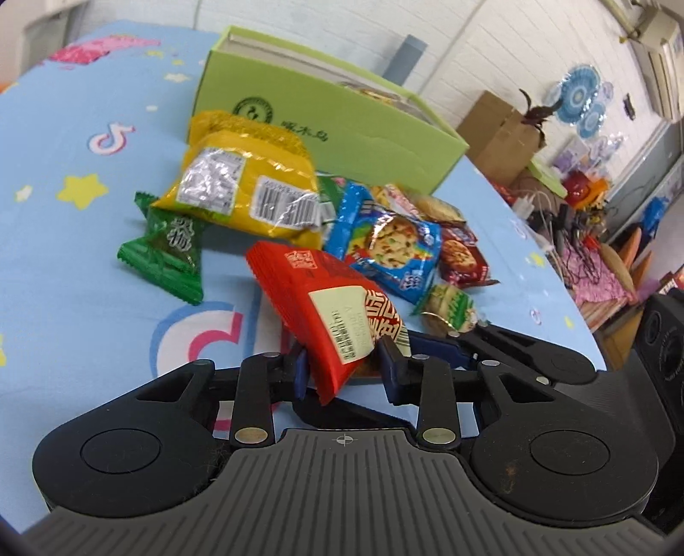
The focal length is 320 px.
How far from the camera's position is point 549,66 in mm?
823

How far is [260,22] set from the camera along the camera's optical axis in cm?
56.5

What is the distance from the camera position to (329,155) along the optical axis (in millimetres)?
295

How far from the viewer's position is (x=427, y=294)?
24.2 cm

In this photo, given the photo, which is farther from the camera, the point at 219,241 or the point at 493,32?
the point at 493,32

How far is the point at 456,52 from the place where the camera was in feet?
2.46

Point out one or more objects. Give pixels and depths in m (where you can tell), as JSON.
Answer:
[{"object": "blue patterned tablecloth", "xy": [64, 265]}, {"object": "crinkly red foil snack packet", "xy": [329, 300], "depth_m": 0.135}]

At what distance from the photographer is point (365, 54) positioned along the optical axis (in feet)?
2.33

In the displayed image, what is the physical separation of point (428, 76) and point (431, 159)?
2.215 feet

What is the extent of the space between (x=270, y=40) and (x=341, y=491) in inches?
16.58

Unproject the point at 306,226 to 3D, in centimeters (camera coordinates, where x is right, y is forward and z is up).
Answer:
(-2.5, 18.7, 2.6)

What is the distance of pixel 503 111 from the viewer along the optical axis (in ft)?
2.72

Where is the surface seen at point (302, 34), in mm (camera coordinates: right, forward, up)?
(-114, 622, 574)

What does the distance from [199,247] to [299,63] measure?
0.31 meters

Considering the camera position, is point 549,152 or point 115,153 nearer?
point 115,153

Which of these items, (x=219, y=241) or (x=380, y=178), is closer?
(x=219, y=241)

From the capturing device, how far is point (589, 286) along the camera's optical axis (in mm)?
958

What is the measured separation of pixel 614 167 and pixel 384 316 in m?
2.23
